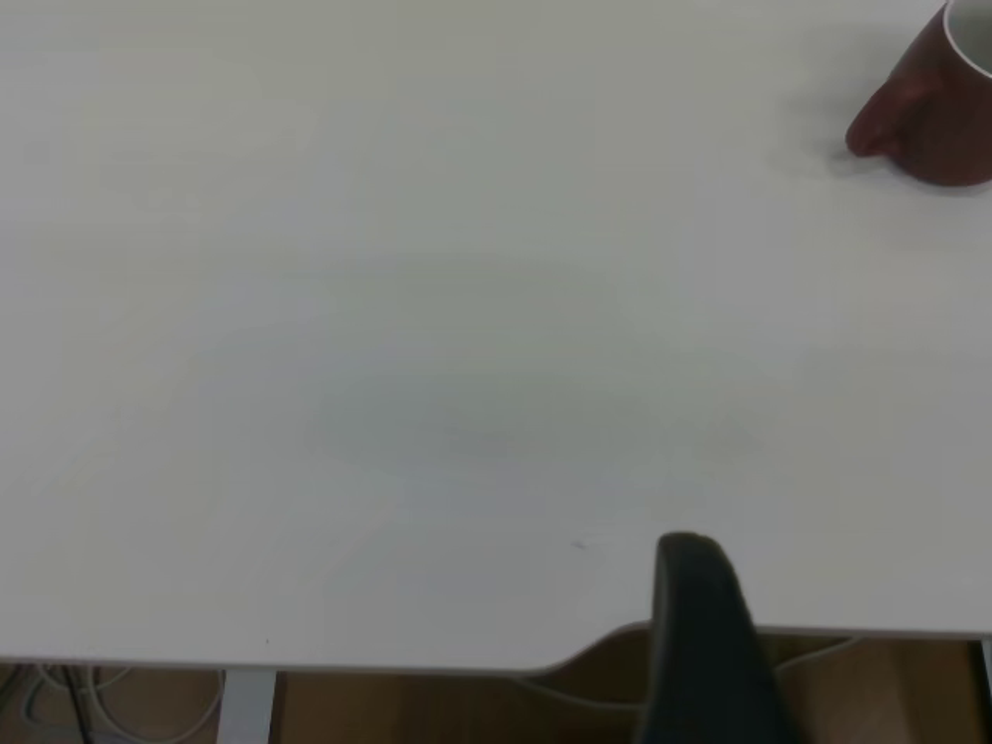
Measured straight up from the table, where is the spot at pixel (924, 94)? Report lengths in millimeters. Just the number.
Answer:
68
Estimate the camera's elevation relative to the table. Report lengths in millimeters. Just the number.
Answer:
465
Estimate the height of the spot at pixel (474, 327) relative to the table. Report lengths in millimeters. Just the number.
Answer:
0
